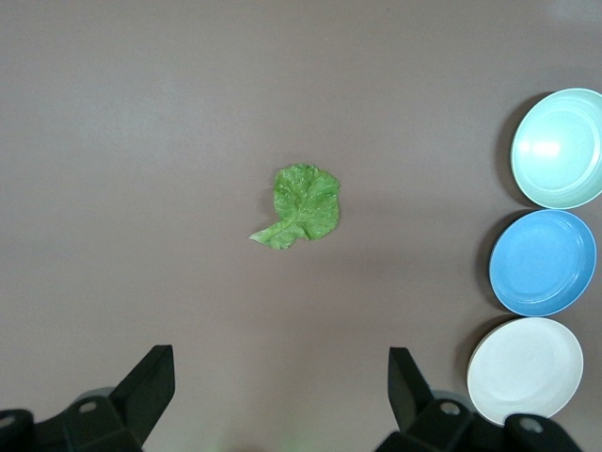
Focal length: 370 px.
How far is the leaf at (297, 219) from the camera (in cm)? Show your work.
True size: about 14.3 cm
Opposite edges: (286, 247), (319, 170)
Size in the image = sqrt((319 - 286)^2 + (247 - 170)^2) = 84 px
Distance = focal length * true size / size in the image = 370 * 14.3 / 84 = 63.0 cm
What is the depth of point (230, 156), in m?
0.596
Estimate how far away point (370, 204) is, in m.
0.627
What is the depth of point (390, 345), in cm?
67.9
